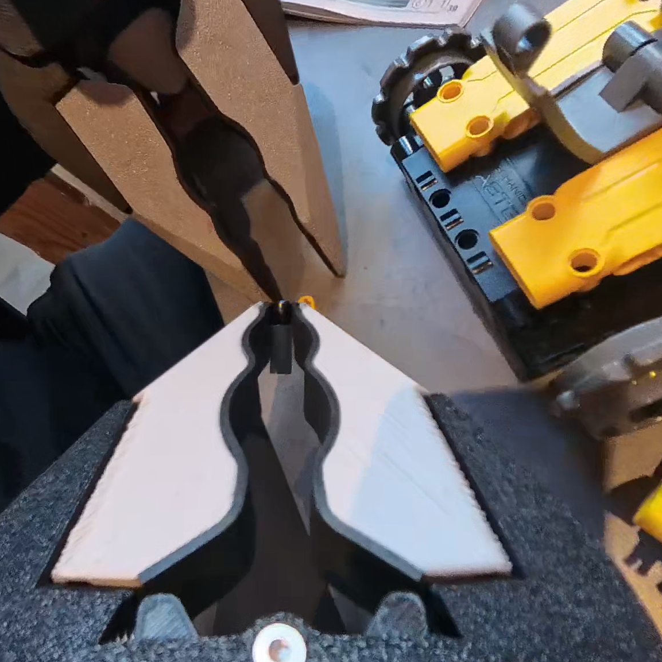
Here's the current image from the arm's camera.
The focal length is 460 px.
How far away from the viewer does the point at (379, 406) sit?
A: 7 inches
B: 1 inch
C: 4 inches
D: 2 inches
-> C
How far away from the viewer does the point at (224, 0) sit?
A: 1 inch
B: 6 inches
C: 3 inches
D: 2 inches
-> B
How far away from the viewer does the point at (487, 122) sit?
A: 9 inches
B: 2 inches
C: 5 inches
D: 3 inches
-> C
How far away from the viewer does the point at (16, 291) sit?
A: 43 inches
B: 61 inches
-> B
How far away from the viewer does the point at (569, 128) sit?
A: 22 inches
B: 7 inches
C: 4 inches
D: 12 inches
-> C
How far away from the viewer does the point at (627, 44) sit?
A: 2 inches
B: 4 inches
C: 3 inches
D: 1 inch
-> B
